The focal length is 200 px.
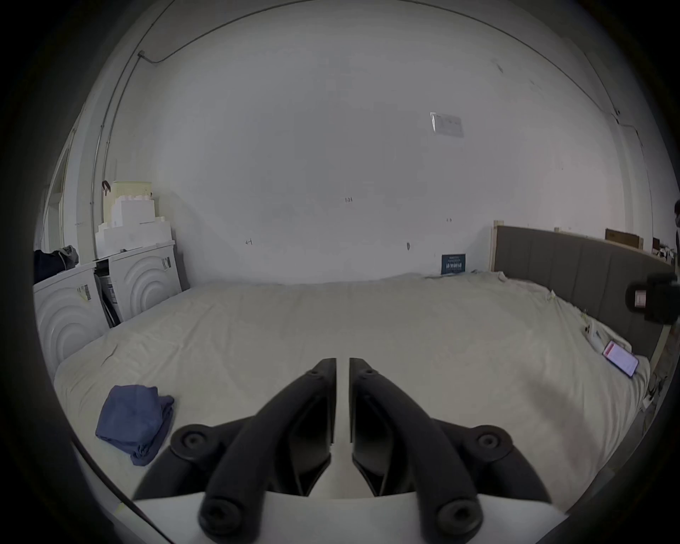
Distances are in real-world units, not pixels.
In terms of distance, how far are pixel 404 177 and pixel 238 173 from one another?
3.344ft

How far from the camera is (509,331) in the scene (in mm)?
453

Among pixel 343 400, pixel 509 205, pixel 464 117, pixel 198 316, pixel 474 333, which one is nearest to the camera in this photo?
pixel 343 400

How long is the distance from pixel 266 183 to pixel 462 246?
1281mm

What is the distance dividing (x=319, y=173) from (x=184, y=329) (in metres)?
1.028

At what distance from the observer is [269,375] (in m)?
0.407

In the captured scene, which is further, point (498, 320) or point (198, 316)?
point (198, 316)

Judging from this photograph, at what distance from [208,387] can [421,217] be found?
123.2cm

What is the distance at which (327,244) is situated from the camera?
1162 mm

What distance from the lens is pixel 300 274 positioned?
1.213 meters

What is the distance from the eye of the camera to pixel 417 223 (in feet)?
3.634

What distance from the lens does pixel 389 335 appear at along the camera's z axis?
549mm

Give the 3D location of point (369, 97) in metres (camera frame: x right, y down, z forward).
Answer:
(0.176, -1.078, 0.914)

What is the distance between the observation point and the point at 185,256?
48.40 inches

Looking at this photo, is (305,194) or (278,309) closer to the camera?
(278,309)

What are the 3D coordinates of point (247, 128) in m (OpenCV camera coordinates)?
(-0.608, -0.937, 0.989)

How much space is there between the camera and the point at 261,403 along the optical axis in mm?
325

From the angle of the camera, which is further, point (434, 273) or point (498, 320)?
point (434, 273)

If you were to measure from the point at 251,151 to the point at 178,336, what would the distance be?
43.59 inches

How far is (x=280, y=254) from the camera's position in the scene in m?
1.191

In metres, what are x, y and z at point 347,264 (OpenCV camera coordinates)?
(0.042, -0.052, 1.183)

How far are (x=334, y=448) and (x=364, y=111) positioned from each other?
144.3cm

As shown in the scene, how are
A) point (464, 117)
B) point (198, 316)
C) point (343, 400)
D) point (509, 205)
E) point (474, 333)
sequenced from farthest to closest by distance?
1. point (509, 205)
2. point (464, 117)
3. point (198, 316)
4. point (474, 333)
5. point (343, 400)
